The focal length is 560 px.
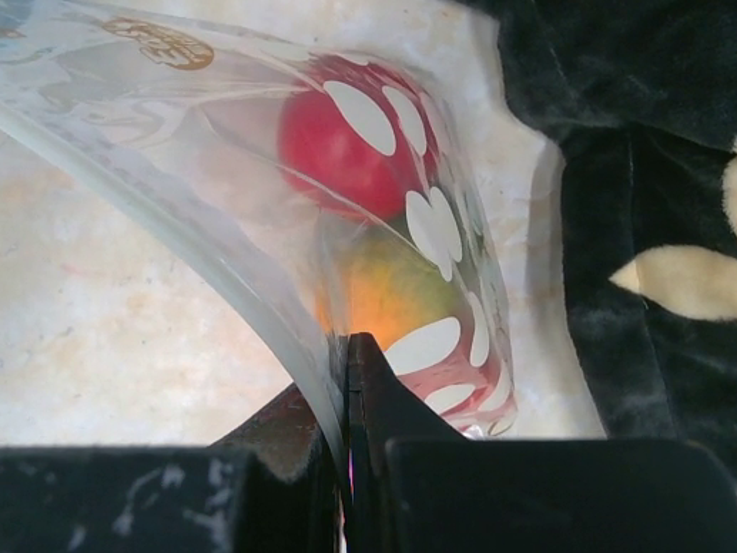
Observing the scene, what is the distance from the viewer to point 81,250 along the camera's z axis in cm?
30.7

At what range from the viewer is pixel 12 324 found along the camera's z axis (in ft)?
1.00

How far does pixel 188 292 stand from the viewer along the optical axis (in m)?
0.32

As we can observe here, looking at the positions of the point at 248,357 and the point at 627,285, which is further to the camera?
the point at 248,357

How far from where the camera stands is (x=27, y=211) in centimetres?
29.9

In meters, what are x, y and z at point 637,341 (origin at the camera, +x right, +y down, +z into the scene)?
(0.149, 0.036, 0.308)

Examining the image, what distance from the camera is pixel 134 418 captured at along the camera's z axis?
1.065 ft

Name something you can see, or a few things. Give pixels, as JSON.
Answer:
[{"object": "red fruit", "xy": [345, 146]}, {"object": "clear dotted zip-top bag", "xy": [379, 225]}]

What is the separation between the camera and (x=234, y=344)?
1.075 feet

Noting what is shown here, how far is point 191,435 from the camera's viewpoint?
331mm

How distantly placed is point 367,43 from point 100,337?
22.5cm

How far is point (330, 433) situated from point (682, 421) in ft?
0.99

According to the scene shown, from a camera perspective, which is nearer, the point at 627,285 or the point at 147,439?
the point at 627,285

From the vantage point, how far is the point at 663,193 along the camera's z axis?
11.10 inches

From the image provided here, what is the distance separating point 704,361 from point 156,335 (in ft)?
0.97

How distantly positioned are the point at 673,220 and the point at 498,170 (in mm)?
101

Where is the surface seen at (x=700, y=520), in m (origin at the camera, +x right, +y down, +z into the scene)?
(0.019, 0.014, 0.032)

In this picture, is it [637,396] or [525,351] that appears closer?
[637,396]
